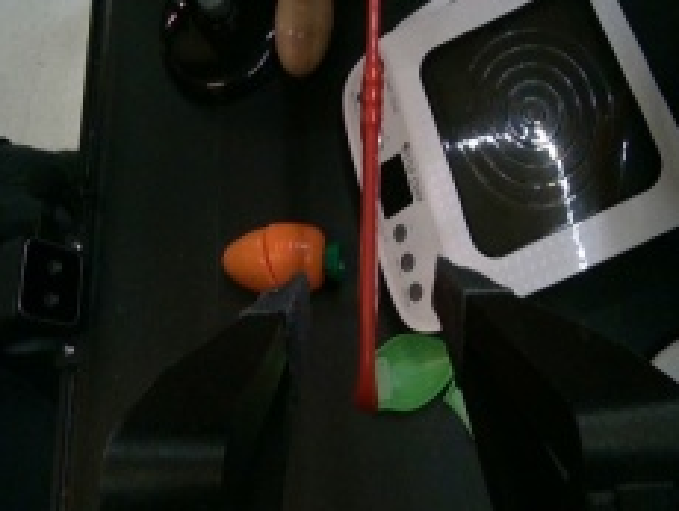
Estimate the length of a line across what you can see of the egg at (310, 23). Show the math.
Physical size: about 3.9 cm
Edges: (276, 23), (332, 23)
Size in pixels = 332 - 276 = 56 px
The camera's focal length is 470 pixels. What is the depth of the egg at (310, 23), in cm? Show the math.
Depth = focal length * physical size / size in pixels = 470 * 3.9 / 56 = 32.7 cm
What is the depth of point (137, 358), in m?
0.318
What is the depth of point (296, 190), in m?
0.328
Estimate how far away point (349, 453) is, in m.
0.279
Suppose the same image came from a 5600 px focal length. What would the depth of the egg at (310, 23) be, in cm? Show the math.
Depth = focal length * physical size / size in pixels = 5600 * 3.9 / 56 = 390.0 cm
